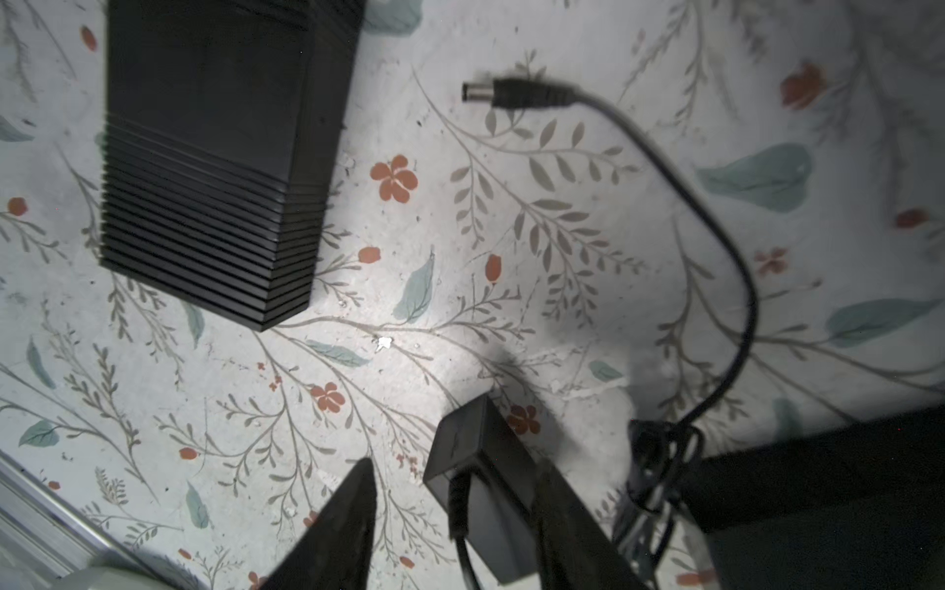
Q: As the image shows it, is the power adapter left or right of the switch box at pixel 220,153?
A: right
Q: Quick one: in the image, is the switch box at pixel 220,153 down or up from the power adapter?
A: up
Q: in the frame, does the plug sit left or right of the switch box at pixel 220,153?
A: right
Q: which vertical way in the frame should the gripper move to stay clear of the plug?
A: down
Q: Is 3.4 inches forward too far, in the sense that the gripper's fingertips would go past the plug? Answer yes or no.
A: Yes
